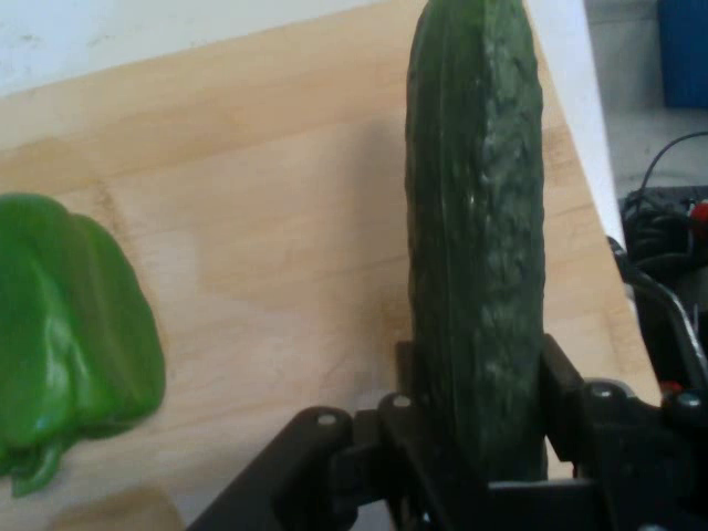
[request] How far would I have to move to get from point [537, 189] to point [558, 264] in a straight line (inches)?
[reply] 4.1 inches
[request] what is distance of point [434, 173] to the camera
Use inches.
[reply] 6.1 inches
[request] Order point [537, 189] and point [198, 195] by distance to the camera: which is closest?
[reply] point [537, 189]
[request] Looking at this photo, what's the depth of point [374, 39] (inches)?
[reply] 10.4 inches
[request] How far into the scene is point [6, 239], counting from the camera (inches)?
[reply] 7.8 inches
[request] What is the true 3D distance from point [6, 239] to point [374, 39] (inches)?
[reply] 6.0 inches
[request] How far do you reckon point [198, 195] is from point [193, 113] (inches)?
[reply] 1.3 inches
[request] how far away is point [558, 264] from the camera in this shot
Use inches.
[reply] 9.9 inches
